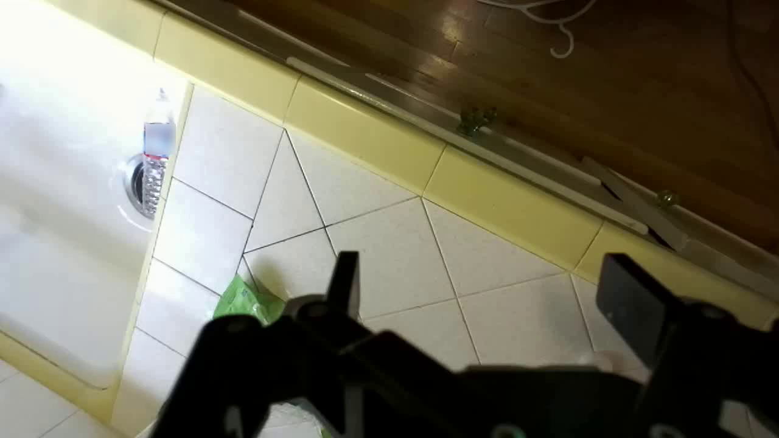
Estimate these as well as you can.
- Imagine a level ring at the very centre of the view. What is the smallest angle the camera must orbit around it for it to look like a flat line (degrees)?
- 67 deg
